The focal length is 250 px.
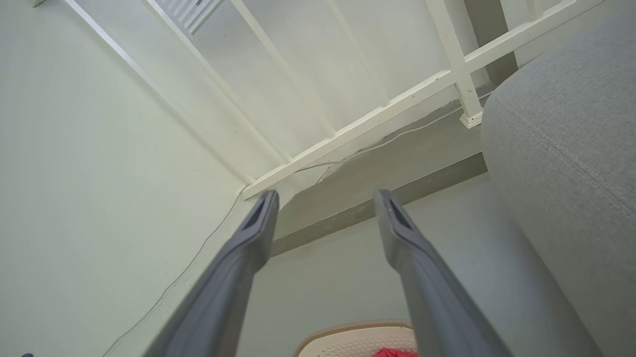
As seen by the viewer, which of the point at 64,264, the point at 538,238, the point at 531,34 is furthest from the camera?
the point at 64,264

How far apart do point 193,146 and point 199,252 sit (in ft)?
1.333

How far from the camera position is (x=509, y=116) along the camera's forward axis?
31.8cm

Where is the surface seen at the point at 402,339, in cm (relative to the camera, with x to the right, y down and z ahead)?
(14.3, 27.5, 40.8)

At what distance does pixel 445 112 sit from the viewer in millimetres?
827

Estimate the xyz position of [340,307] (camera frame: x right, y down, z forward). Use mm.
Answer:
(58, 334, 626)

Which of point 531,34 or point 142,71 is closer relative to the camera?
point 531,34

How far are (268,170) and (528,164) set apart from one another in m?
0.864

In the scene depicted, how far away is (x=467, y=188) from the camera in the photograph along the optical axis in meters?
0.641

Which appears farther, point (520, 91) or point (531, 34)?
point (531, 34)

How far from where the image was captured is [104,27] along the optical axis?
0.700m

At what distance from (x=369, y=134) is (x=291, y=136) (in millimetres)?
323

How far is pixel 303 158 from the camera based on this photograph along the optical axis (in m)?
0.838

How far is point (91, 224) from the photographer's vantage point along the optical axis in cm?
74.8

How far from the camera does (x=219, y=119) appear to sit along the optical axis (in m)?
0.899

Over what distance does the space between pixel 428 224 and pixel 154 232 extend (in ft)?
2.928

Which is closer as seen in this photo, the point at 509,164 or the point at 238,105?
the point at 509,164

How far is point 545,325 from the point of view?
36.6 centimetres

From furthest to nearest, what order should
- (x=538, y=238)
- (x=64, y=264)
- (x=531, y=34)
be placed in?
1. (x=64, y=264)
2. (x=531, y=34)
3. (x=538, y=238)

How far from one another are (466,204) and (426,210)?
103 mm

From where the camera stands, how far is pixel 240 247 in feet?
0.254

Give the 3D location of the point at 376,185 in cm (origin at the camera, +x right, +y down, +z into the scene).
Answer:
(18.7, 2.3, 77.7)

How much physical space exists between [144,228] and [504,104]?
102.9 cm
